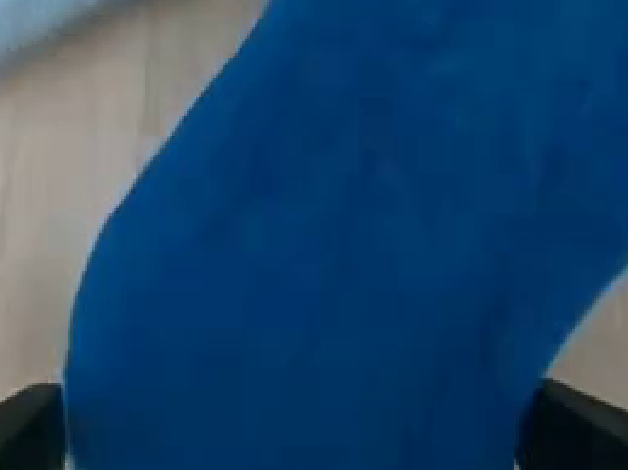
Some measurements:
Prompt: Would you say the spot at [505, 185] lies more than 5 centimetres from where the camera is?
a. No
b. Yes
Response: b

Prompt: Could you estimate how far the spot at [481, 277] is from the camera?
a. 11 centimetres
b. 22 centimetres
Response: a

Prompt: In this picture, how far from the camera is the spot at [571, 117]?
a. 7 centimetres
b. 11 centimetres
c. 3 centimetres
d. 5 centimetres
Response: b

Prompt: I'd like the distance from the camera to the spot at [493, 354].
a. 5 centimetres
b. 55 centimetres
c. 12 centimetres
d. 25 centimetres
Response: c

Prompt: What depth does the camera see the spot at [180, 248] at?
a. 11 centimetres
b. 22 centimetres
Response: a

